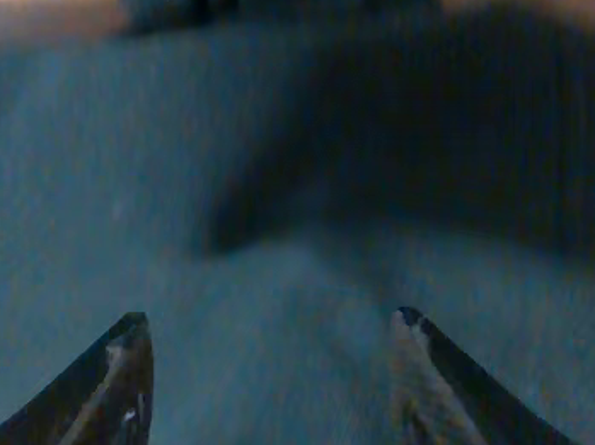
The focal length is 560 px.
Horizontal alignment with the navy garment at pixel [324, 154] requires moving which way, left or right?
[a] left [b] right
=> [b] right
Give the along-axis distance from the fingertip plane to the navy garment.
[a] 2.3 inches [b] 1.2 inches
=> [a] 2.3 inches
Find how much the navy garment is above or below the end effector axis, per the wrist camera.
=> 0.4 inches up
